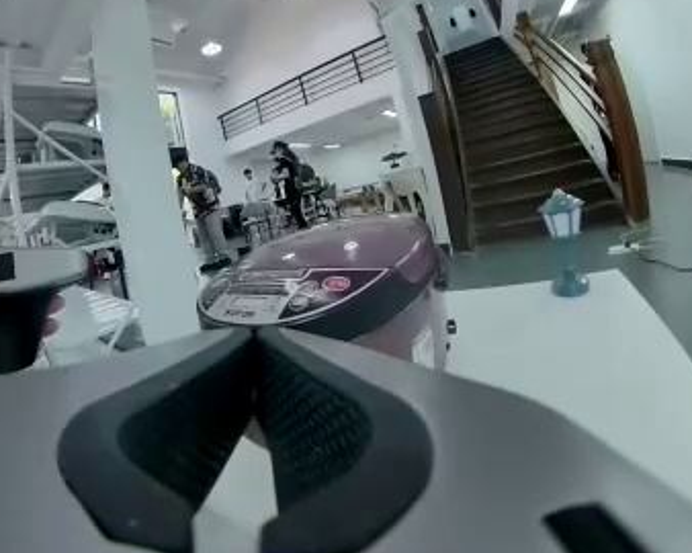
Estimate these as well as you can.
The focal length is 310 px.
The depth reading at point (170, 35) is 4.70 m.
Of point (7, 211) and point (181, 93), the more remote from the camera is point (181, 93).
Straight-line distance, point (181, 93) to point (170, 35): 1.59 m.
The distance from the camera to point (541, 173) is 2.69 m.
